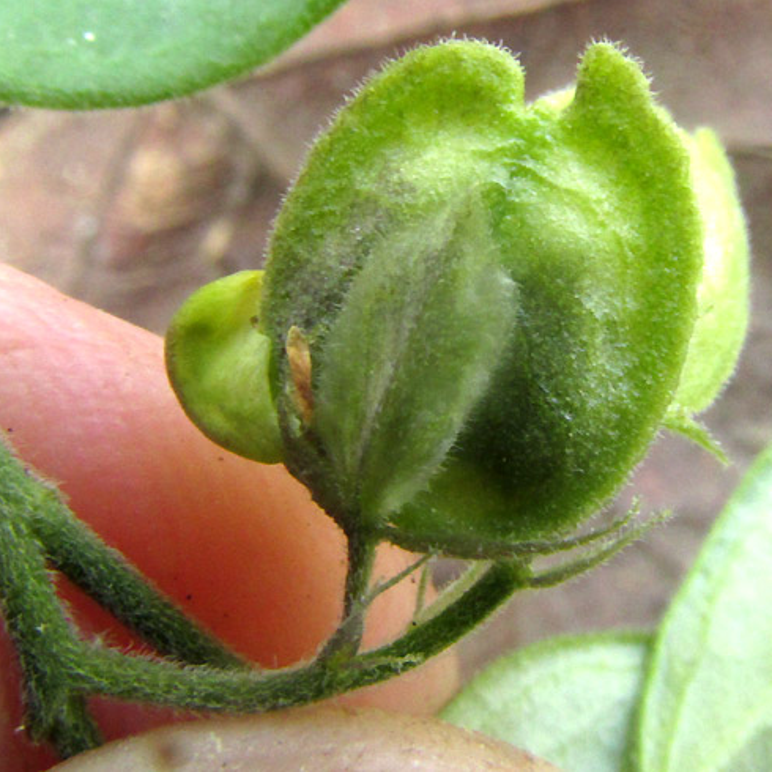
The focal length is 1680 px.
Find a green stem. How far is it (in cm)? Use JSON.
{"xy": [353, 597], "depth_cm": 5.3}
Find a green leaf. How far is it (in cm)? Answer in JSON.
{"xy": [411, 355], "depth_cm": 4.9}
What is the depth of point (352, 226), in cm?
5.1
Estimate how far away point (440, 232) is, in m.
0.049
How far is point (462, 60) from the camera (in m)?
0.051
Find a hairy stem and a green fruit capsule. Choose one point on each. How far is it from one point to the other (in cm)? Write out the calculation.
Hairy stem: pixel (306, 676), depth ≈ 5.5 cm
Green fruit capsule: pixel (493, 301), depth ≈ 4.9 cm
Offset across the image ≈ 1.3 cm
Depth offset = 5.5 − 4.9 = 0.6 cm
Distance = √(offset across the image² + depth offset²) = √(1.3² + 0.6²) = 1.4 cm
